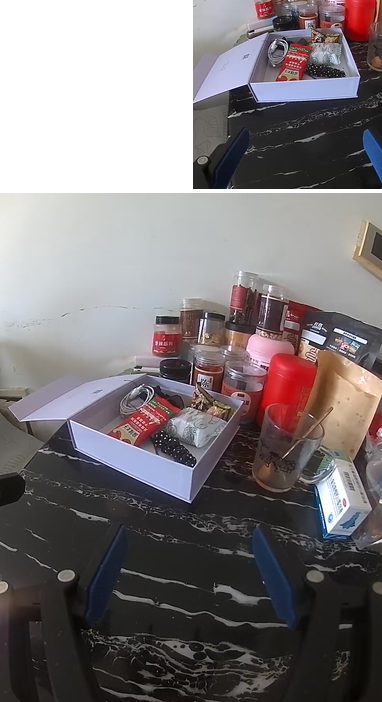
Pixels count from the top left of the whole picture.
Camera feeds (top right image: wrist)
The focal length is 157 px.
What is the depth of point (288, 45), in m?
0.422
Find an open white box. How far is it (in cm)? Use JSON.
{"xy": [304, 87], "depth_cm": 31.2}
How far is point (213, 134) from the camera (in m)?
0.587
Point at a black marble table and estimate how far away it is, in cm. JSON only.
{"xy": [322, 122], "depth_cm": 29.8}
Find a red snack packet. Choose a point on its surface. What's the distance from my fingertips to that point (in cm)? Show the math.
Where the fingertips would meet: at (306, 123), depth ≈ 13.1 cm
Red snack packet: at (294, 64), depth ≈ 37.7 cm
Ahead = object depth - fingertip depth = 37.7 - 13.1 = 24.6 cm
Right of the fingertips ≈ -3.1 cm
Down from the fingertips ≈ -7.7 cm
Straight-line distance = sqrt(ahead^2 + right^2 + down^2) = sqrt(24.6^2 + (-3.1)^2 + (-7.7)^2) = 26.0 cm
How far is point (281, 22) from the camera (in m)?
0.466
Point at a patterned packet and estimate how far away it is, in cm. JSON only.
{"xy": [327, 53], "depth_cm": 38.4}
